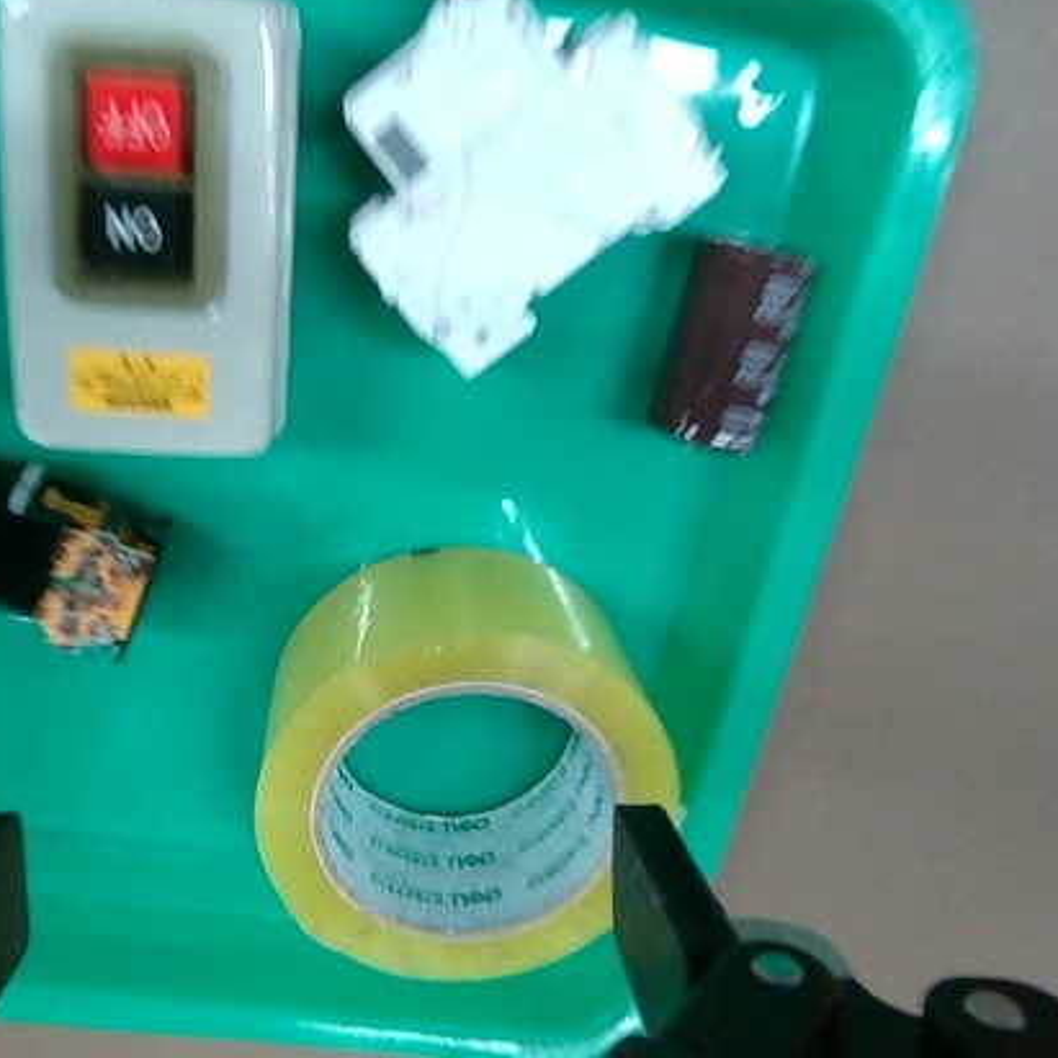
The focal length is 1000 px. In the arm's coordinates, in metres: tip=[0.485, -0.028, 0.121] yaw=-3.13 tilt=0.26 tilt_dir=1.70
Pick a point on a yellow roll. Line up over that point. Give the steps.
Yellow roll: pixel (472, 897)
Going straight down, the gripper lands at: (334, 522)
Error right in the picture ~ 0.037 m
Error up in the picture ~ -0.103 m
Picture right, in the arm's axes = (cos(yaw), sin(yaw)) = (cos(-3.13), sin(-3.13)) = (-1.000, -0.012)
Picture up, in the arm's axes = (-sin(yaw), cos(yaw)) = (0.012, -1.000)
Move = error right * picture right + error up * picture up = 0.037 * (-1.000, -0.012) + (-0.103) * (0.012, -1.000) = (-0.038, 0.103) m
Goal = tip + move = (0.485, -0.028) + (-0.038, 0.103) = (0.447, 0.075) m
Distance to move = sqrt((-0.038)**2 + 0.103**2) = 0.110 m
Lined up to begin with (within 0.02 m)? 0.110 >= 0.02, so no
